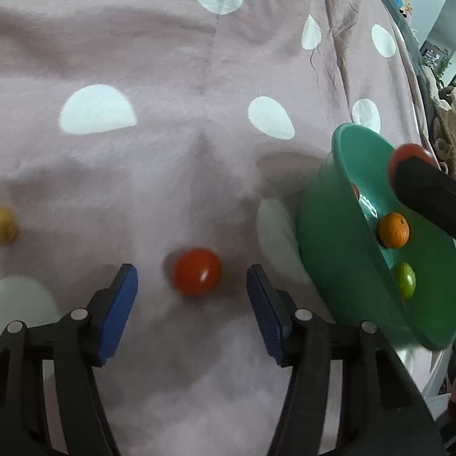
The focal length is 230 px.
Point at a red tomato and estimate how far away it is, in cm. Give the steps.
Position in the image: (198, 266)
Edge pixels: (173, 271), (220, 271)
Size in the image = 220 − 173 = 47 px
Physical size ≈ 2.6 cm
Depth = focal length × physical size ÷ size in the image = 230 × 2.6 ÷ 47 = 12.7 cm
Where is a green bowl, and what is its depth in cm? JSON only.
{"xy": [346, 262], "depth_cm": 10.0}
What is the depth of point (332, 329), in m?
0.067
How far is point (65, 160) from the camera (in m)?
0.136
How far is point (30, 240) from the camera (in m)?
0.130
